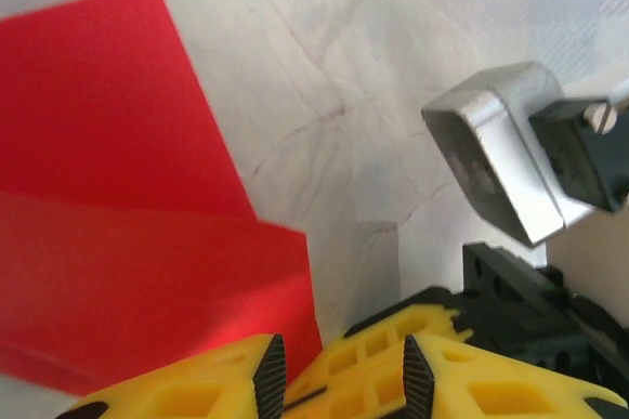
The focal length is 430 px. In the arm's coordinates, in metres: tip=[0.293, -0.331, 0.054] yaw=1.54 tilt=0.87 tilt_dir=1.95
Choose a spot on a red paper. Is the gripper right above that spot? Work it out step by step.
Red paper: pixel (106, 120)
Spot straight below the gripper: (250, 312)
Offset right in the picture ≈ -0.033 m
Offset up in the picture ≈ 0.051 m
Picture right, in the arm's axes = (cos(yaw), sin(yaw)) = (cos(1.54), sin(1.54)) = (0.031, 1.000)
Picture up, in the arm's axes = (-sin(yaw), cos(yaw)) = (-1.000, 0.031)
Move = offset right × picture right + offset up × picture up = -0.033 × (0.031, 1.000) + 0.051 × (-1.000, 0.031) = (-0.052, -0.031) m
Goal = tip + move = (0.293, -0.331) + (-0.052, -0.031) = (0.241, -0.362) m
Distance to move = √((-0.052)² + (-0.031)²) = 0.061 m
Lined up (within 0.02 m)? 0.061 ≥ 0.02, so no
